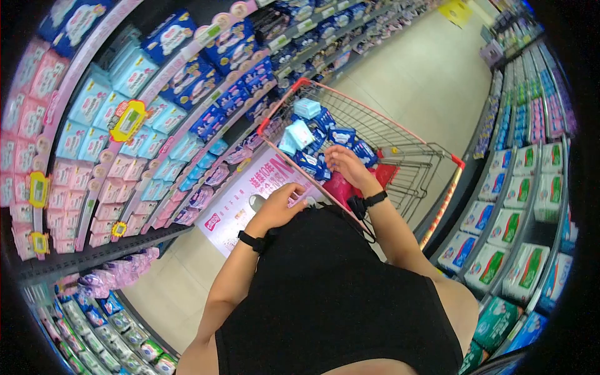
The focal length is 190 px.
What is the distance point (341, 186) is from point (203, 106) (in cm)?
71.4

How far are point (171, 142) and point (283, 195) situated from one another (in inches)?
19.25

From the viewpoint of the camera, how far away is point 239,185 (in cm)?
143.9

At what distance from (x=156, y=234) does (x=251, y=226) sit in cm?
99.9

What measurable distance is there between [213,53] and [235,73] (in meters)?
0.14

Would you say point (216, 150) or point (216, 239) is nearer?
point (216, 150)

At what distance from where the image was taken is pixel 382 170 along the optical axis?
34.17 inches

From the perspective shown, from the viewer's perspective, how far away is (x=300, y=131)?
2.755ft

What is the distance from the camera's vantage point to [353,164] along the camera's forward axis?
46.7 centimetres

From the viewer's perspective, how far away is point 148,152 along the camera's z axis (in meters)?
0.54

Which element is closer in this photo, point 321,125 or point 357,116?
point 357,116

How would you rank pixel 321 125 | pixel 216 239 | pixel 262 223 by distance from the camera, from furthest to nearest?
pixel 216 239 > pixel 321 125 > pixel 262 223

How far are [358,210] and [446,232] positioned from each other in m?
1.17

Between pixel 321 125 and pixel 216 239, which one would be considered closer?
pixel 321 125

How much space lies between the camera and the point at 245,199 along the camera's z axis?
148.7cm

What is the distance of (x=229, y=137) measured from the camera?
3.344 ft

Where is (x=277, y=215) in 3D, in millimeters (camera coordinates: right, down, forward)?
(-29, 86, 445)

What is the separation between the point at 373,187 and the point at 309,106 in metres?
0.56

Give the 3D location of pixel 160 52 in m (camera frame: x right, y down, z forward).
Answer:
(-0.322, -0.317, 0.318)

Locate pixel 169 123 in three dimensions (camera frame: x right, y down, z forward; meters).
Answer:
(-0.420, -0.195, 0.555)

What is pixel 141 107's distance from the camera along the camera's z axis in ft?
1.25

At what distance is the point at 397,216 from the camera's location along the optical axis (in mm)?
412

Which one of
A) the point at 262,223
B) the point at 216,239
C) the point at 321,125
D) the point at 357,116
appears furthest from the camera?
the point at 216,239
